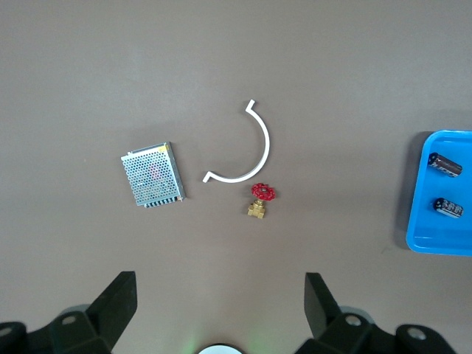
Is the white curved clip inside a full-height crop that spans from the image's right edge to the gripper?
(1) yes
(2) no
(2) no
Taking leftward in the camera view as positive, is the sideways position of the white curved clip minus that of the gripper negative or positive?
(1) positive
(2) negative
(1) positive
